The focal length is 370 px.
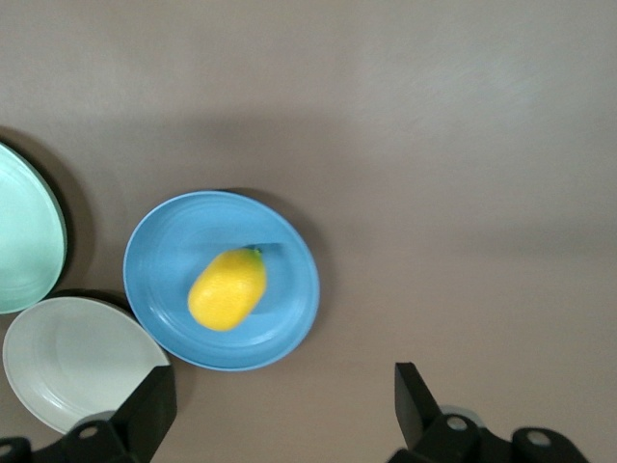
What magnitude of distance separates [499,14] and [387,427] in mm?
440

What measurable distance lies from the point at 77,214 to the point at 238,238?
0.18 metres

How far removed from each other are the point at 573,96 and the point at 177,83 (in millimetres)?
349

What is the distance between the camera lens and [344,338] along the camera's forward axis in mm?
410

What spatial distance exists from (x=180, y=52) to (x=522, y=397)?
502 millimetres

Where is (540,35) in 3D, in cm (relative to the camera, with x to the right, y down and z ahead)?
(18.9, -16.3, 30.5)

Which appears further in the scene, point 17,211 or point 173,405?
point 17,211

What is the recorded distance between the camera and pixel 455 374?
41.2 centimetres

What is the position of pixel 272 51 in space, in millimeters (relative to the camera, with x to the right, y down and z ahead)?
(-34, -160, 327)

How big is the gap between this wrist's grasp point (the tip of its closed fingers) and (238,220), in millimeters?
224

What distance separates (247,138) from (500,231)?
0.26 meters

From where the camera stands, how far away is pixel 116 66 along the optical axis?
1.120 ft

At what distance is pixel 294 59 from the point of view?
0.33 meters

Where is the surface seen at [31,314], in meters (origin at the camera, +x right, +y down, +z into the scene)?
(-0.307, 0.090, 0.405)

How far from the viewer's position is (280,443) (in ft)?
1.52

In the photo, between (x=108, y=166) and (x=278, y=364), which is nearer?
(x=108, y=166)

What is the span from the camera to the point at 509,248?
0.36m

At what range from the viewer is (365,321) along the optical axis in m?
0.40

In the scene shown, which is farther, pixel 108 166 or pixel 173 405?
pixel 108 166

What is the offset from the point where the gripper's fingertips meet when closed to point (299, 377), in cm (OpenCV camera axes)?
(-0.2, 10.8, 26.8)

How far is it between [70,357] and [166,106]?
1.043 feet

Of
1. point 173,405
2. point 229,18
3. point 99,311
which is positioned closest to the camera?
point 173,405

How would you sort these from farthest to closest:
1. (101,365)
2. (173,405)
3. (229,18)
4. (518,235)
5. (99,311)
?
(101,365)
(99,311)
(518,235)
(229,18)
(173,405)

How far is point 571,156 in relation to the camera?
0.33m

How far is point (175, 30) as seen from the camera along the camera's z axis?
328mm

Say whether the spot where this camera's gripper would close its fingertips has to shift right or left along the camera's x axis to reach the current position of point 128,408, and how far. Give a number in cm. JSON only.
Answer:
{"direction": "left", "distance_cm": 4.6}

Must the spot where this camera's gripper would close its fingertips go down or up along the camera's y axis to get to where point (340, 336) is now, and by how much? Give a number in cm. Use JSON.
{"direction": "down", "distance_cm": 5.4}
